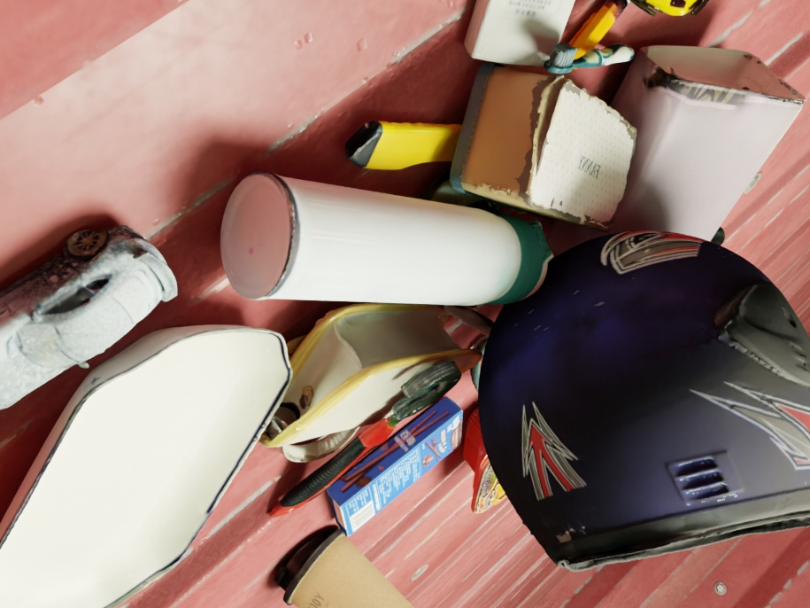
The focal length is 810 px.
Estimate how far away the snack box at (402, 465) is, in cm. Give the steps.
Opposite edges: (334, 515), (462, 410)
Physical span parallel to the image plane ≈ 17.0 cm
Apparent span = √((462 − 334)² + (515 − 410)²) = 166 px
Distance from the camera = focal length × physical span ÷ apparent span = 810 × 17.0 ÷ 166 = 83.0 cm
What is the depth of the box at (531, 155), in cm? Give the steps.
Opposite edges: (462, 123), (629, 170)
Physical span parallel to the image plane ≈ 11.9 cm
Apparent span = √((629 − 462)² + (170 − 123)²) = 173 px
Distance from the camera = focal length × physical span ÷ apparent span = 810 × 11.9 ÷ 173 = 55.7 cm
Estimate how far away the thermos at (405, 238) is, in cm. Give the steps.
Opposite edges: (219, 233), (549, 246)
Physical span parallel to the image plane ≈ 20.2 cm
Apparent span = √((549 − 219)² + (246 − 233)²) = 330 px
Distance from the camera = focal length × physical span ÷ apparent span = 810 × 20.2 ÷ 330 = 49.6 cm
